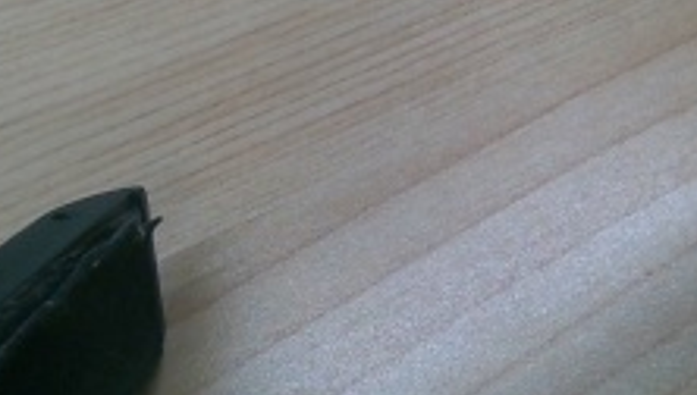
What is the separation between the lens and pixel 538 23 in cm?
12.5

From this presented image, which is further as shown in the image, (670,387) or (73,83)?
(73,83)

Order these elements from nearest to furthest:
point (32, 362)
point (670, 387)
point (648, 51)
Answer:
point (32, 362)
point (670, 387)
point (648, 51)

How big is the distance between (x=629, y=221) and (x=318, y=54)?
0.204 feet

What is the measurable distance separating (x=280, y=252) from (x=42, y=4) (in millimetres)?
68

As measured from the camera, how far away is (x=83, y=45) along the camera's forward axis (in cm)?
12.8

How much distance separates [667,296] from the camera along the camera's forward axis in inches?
4.14

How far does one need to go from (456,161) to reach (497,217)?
0.040ft

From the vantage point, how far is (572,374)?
0.335 ft

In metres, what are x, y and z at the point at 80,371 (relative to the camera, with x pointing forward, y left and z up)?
(0.075, 0.028, -0.018)

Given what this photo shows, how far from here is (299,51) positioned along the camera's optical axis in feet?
0.413

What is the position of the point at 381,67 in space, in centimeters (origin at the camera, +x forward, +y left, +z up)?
(12.4, -0.6, 2.4)

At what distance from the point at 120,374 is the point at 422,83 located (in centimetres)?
6.9

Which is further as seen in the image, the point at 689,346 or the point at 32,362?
the point at 689,346

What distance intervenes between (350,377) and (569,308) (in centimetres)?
3.6

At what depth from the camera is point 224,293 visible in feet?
0.365

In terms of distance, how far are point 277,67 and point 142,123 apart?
0.025 meters

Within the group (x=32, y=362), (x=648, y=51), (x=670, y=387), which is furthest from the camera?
(x=648, y=51)

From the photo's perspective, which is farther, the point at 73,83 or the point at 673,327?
the point at 73,83

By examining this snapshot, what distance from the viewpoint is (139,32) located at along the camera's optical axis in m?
0.129

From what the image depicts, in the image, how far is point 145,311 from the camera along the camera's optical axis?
8.8 centimetres

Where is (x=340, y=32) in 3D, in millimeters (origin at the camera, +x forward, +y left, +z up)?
(127, 1, 31)

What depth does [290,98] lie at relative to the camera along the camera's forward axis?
123mm
